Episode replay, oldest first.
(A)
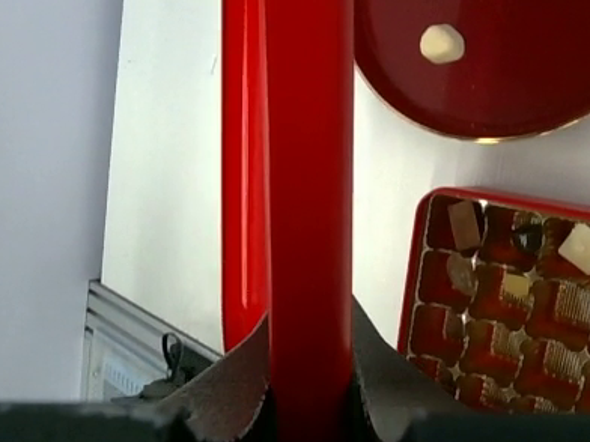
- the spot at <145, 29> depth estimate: 75 cm.
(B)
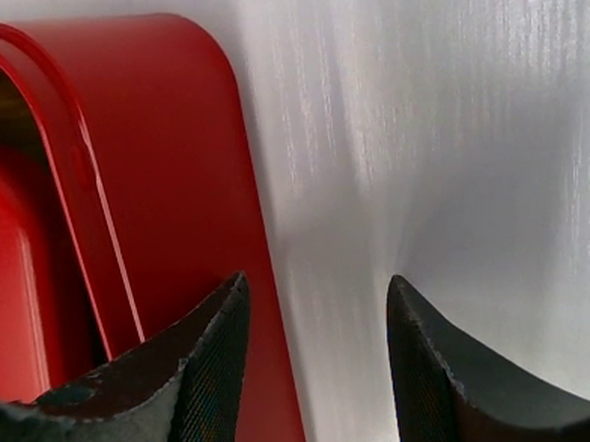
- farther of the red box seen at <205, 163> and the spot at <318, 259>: The spot at <318, 259>.
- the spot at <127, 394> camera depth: 8 cm.
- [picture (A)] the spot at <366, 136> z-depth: 53 cm.
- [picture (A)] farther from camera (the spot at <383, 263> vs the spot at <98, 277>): The spot at <98, 277>.
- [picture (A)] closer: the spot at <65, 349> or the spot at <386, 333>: The spot at <386, 333>.
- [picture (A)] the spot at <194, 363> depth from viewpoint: 9 cm.
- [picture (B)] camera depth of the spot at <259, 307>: 16 cm.
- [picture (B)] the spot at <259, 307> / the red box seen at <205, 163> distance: 4 cm.
